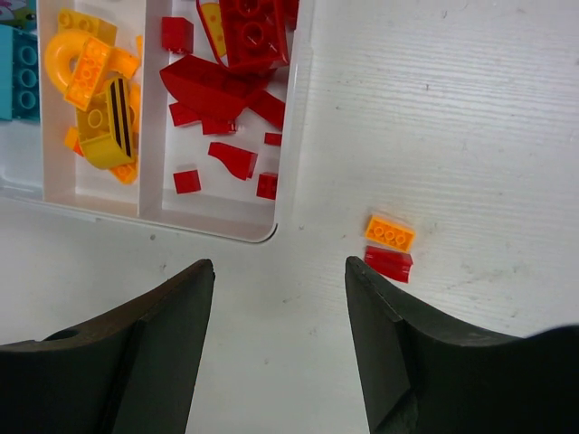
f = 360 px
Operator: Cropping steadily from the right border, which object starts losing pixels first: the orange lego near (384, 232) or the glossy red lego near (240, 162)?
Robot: The orange lego
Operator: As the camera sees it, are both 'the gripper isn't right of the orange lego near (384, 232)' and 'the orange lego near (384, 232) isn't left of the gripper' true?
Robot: Yes
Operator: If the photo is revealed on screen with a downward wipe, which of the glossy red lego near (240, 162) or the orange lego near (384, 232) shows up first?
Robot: The glossy red lego
